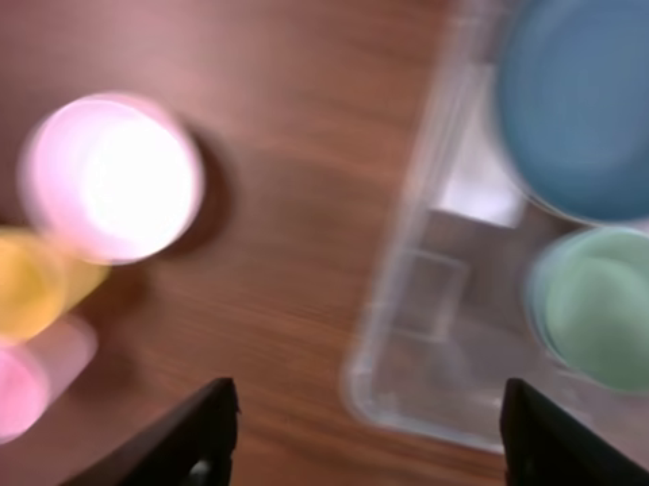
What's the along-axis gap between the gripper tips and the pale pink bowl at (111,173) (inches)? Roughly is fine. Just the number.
11

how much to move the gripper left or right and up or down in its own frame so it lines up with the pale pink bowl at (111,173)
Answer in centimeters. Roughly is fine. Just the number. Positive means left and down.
+21, +3

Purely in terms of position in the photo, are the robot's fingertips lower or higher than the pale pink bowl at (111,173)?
lower

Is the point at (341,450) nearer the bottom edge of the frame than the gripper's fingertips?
yes

